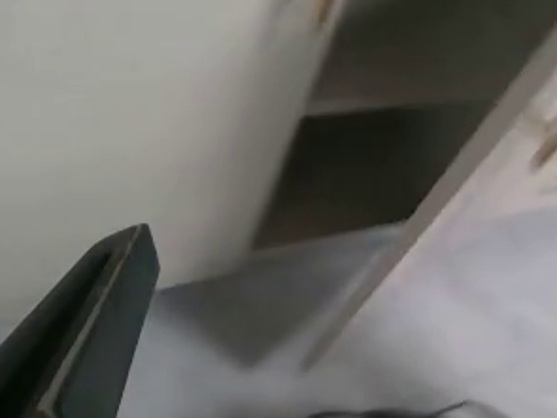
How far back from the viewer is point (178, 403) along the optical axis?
31.43 inches

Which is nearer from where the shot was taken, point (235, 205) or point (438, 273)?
point (235, 205)

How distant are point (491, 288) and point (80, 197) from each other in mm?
706

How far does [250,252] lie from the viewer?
0.838 metres

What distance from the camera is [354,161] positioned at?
0.931m

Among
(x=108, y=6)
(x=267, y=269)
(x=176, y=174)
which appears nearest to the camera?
(x=108, y=6)

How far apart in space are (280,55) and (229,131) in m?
0.094

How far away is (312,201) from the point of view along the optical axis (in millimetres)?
876

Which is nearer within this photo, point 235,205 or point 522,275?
point 235,205

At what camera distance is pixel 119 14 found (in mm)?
437

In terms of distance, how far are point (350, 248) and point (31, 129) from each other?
1.937ft

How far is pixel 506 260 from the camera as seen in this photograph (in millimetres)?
1063

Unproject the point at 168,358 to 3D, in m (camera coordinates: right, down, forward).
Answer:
(-0.144, 0.198, 0.827)

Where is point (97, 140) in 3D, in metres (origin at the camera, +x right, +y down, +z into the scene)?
(-0.147, -0.054, 0.534)

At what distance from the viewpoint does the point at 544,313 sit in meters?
1.024

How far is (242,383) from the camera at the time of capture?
83.3cm

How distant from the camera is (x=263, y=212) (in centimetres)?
76.0

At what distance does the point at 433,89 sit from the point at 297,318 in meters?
0.394

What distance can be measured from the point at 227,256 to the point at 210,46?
38.2 cm

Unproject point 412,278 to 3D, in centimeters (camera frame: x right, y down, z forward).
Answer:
(21.9, 11.4, 99.4)

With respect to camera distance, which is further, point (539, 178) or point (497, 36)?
point (539, 178)

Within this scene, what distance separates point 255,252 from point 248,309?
0.099 metres

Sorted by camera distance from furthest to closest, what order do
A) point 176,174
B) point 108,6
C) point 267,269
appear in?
point 267,269
point 176,174
point 108,6
